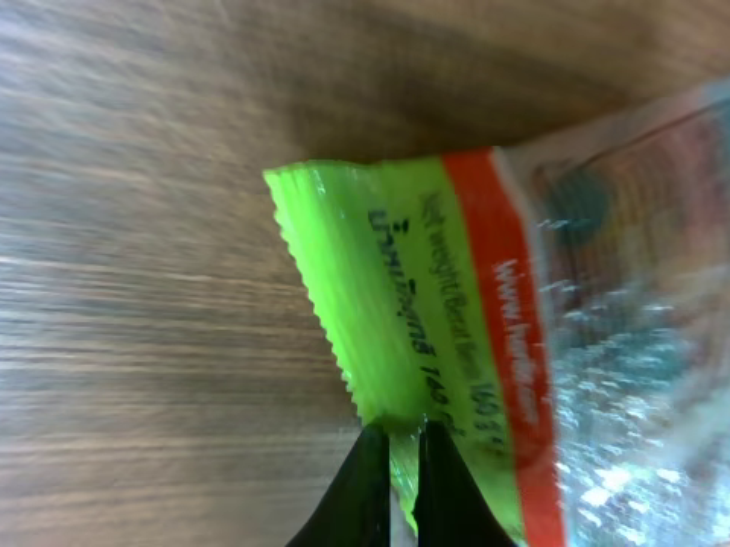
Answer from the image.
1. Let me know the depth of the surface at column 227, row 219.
approx. 80 mm
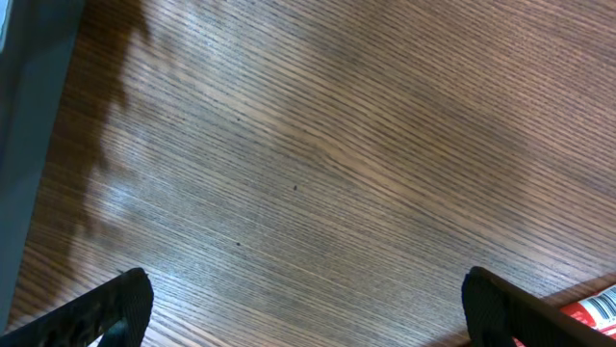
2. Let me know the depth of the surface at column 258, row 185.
approx. 166 mm
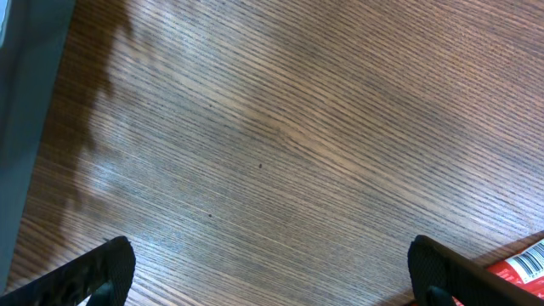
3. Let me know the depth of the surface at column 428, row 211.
approx. 162 mm
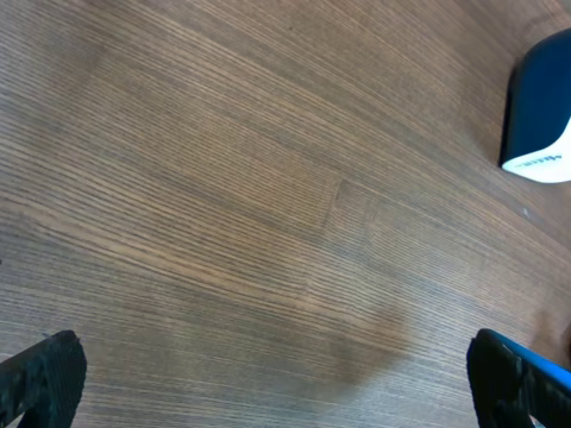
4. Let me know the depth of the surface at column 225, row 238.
approx. 231 mm
